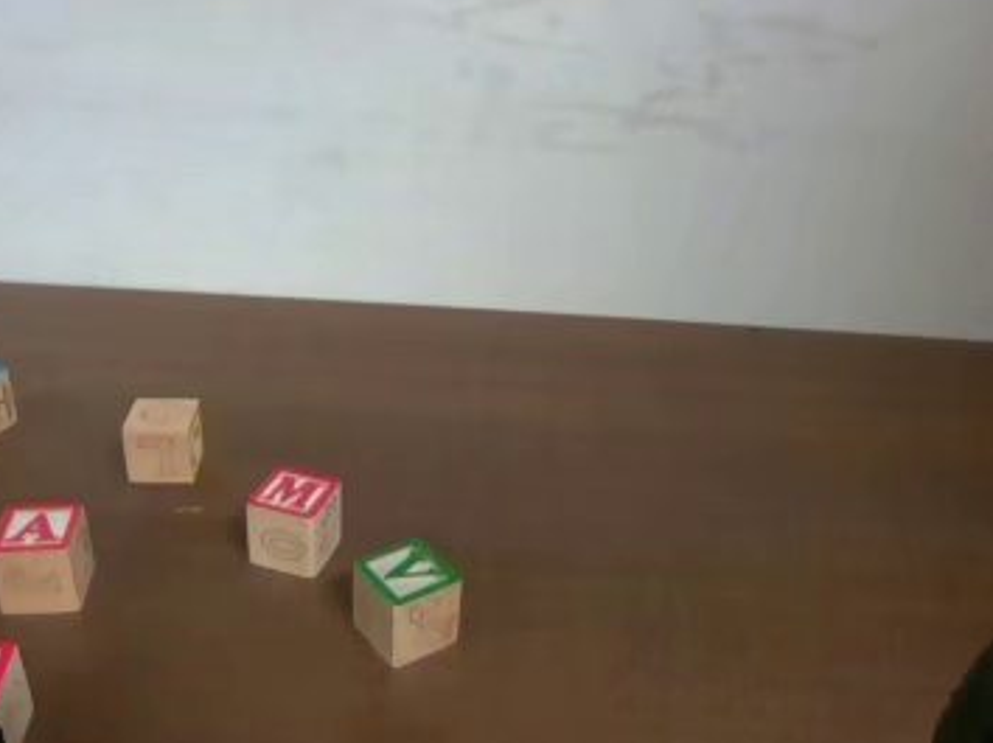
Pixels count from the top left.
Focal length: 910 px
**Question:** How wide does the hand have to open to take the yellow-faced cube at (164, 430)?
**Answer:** Somewhere near 3.5 cm.

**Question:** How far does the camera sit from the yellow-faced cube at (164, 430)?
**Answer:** 42.0 cm.

